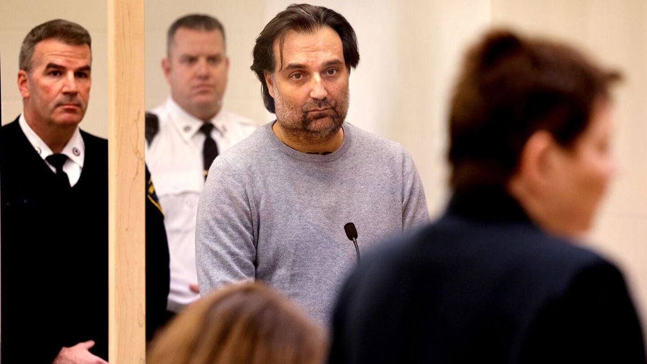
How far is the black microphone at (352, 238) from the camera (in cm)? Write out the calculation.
Edges: (345, 224), (359, 260)
Physical span across the view ≈ 10.8 cm
Span in the image = √((359 − 345)² + (260 − 224)²) = 39 px
Focal length ≈ 1620 px
Distance = focal length × physical span ÷ span in the image = 1620 × 10.8 ÷ 39 = 448.6 cm
